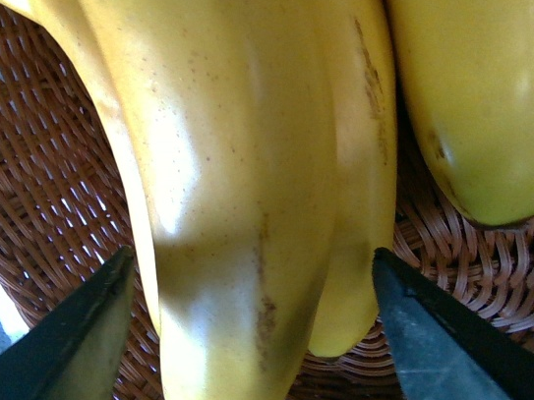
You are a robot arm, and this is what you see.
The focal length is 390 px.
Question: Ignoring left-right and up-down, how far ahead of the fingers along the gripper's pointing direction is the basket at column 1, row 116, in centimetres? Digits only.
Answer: 8.6

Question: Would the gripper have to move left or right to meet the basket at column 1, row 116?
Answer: left

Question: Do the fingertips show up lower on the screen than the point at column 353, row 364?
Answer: no

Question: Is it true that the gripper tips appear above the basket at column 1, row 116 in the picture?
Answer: no

